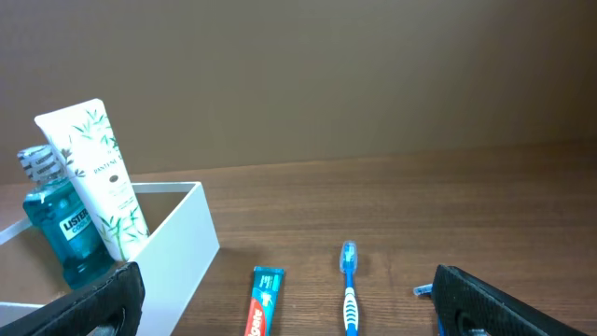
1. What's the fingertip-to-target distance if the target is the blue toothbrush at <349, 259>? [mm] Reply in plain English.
approx 253mm
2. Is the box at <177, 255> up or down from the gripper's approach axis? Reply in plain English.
It's down.
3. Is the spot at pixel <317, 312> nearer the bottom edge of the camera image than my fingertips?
Yep.
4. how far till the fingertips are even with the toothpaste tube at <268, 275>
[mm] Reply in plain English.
183mm more.
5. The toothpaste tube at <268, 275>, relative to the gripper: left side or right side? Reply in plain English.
That's left.
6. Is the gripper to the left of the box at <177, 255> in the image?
nope
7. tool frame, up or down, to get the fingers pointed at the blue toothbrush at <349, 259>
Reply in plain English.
Move the gripper down.
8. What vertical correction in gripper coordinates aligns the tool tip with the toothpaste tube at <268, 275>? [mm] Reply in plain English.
Move 178mm down.
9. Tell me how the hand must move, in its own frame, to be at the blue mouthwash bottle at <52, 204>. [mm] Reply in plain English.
Move 256mm left, 96mm down and 196mm forward.
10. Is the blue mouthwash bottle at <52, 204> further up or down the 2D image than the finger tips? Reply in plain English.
The blue mouthwash bottle at <52, 204> is further up in the 2D image.
